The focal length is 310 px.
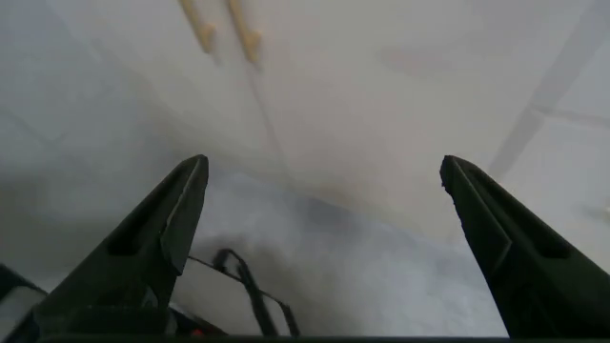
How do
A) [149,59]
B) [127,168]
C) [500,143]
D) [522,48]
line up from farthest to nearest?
[127,168]
[149,59]
[500,143]
[522,48]

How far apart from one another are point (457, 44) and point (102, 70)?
79.2 centimetres

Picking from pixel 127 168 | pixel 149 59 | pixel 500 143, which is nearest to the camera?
pixel 500 143

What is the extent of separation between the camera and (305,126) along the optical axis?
630mm

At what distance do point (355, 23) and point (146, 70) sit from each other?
528mm

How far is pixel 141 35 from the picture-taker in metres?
0.589

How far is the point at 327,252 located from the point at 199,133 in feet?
1.582

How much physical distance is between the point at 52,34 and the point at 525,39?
839 mm

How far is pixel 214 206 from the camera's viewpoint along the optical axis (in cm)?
94.0

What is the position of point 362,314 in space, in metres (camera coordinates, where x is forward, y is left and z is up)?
(0.735, -0.139, -0.340)

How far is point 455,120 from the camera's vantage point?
0.446 m

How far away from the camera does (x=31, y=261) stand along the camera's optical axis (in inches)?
28.16

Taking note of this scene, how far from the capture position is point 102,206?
85.1 cm

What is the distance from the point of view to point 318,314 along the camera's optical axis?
753 millimetres

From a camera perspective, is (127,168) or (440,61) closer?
(440,61)

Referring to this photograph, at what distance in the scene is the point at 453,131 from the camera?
465mm

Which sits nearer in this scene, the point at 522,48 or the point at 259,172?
the point at 522,48

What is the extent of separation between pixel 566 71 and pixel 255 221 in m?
0.747

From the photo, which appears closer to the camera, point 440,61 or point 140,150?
point 440,61

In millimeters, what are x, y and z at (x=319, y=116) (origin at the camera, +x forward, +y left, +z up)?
(581, -30, 101)

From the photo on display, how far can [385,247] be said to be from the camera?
2.609 feet

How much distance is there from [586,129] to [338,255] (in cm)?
57.3

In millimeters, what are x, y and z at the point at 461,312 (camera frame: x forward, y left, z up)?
(700, -357, -321)
